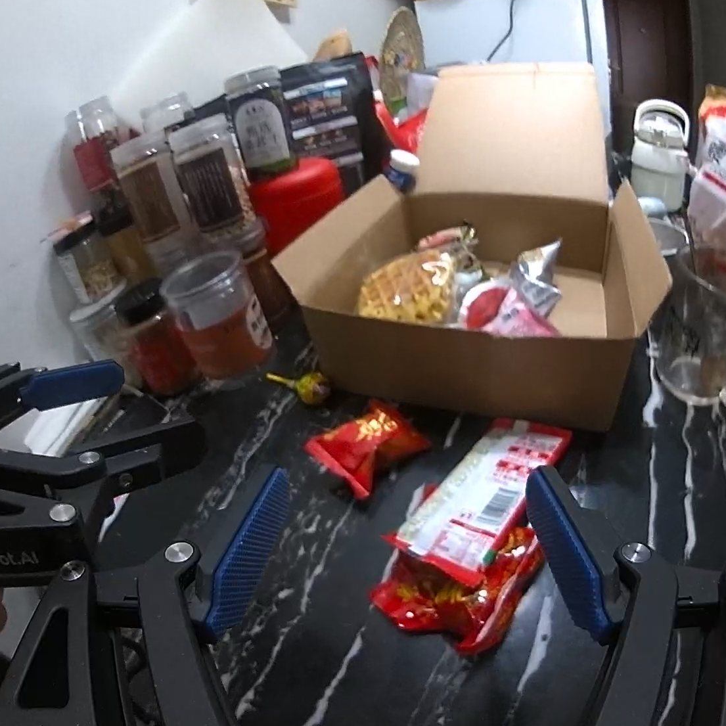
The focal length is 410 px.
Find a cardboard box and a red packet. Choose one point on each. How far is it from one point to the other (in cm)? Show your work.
Cardboard box: pixel (512, 152), depth ≈ 41.6 cm
Red packet: pixel (377, 440), depth ≈ 25.7 cm
Difference in the image plane ≈ 32.5 cm
Depth difference = 41.6 - 25.7 = 15.9 cm
Distance = sqrt(difference in the image plane^2 + depth difference^2) = sqrt(32.5^2 + 15.9^2) = 36.2 cm
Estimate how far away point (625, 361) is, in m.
0.224
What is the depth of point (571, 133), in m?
0.397
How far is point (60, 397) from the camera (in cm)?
14.2
